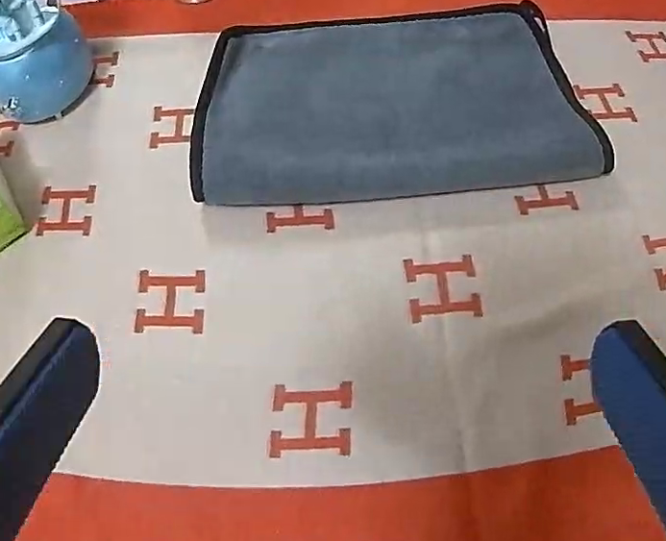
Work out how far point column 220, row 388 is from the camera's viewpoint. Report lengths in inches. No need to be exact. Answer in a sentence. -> It's about 14 inches away.
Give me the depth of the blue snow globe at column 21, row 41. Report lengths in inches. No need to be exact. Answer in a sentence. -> It's about 16 inches away.
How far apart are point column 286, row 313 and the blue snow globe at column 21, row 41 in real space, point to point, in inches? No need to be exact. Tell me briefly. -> Approximately 12 inches.
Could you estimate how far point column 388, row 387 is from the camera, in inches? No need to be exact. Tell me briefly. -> 14 inches from the camera.
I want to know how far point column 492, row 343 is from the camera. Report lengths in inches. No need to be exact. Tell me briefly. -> Around 14 inches.
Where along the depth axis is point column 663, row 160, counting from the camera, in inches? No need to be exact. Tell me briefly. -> 16 inches, roughly.
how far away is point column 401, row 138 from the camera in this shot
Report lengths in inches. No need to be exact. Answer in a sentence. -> The camera is 16 inches from point column 401, row 138.
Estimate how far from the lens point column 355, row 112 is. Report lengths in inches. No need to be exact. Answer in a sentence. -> I'd say 17 inches.
